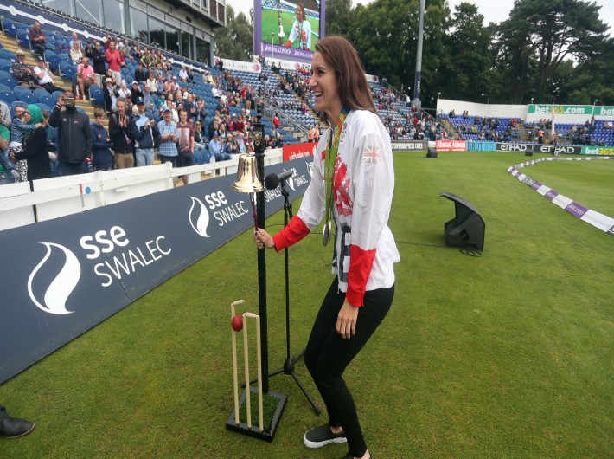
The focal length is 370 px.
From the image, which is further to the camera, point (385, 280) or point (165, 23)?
point (165, 23)

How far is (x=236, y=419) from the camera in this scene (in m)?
2.51

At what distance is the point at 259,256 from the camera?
2.51 m

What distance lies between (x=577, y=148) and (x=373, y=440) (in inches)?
1496

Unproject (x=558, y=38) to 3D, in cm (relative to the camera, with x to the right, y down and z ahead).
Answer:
(3373, -2560, 4991)

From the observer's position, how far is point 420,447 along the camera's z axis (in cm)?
249

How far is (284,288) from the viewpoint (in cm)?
490

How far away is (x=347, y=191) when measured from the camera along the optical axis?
6.14ft

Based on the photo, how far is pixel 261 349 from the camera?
2674 millimetres

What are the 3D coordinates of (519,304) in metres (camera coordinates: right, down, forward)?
(2.63, 0.93, 4.61)

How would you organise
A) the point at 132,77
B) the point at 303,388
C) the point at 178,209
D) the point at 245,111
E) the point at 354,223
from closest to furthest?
1. the point at 354,223
2. the point at 303,388
3. the point at 178,209
4. the point at 132,77
5. the point at 245,111

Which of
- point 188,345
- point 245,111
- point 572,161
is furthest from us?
point 572,161

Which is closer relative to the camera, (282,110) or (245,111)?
(245,111)

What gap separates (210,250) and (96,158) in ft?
13.4

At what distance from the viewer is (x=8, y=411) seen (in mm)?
2695

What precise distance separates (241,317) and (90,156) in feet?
22.5

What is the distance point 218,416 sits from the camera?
107 inches

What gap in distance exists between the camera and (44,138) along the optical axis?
6734mm

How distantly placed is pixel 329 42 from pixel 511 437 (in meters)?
2.80

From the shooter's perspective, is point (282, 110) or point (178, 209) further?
point (282, 110)

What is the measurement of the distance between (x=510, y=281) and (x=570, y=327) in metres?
1.32

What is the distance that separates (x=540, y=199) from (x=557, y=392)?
9.93 m

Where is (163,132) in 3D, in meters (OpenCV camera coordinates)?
(-3.73, -2.54, 9.70)
